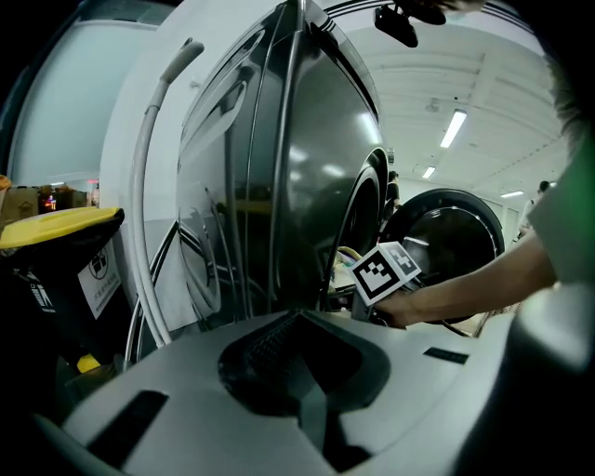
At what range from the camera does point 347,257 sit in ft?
1.43

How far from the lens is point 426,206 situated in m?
0.36
